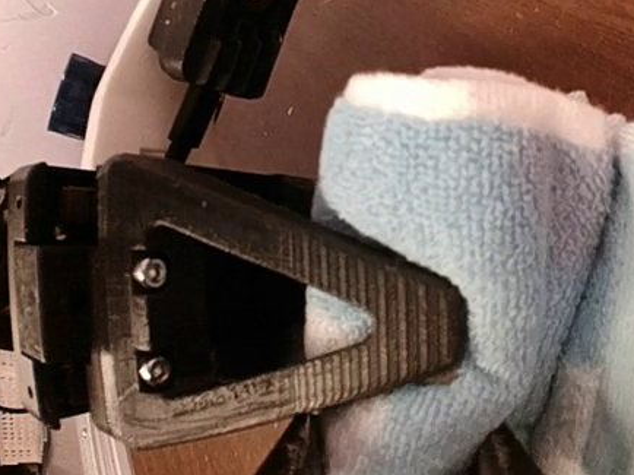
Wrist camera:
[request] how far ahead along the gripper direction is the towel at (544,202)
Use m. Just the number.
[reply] 0.009
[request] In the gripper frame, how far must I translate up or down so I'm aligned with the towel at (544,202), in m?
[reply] up: 0.050
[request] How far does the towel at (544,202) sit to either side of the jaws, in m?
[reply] right: 0.024
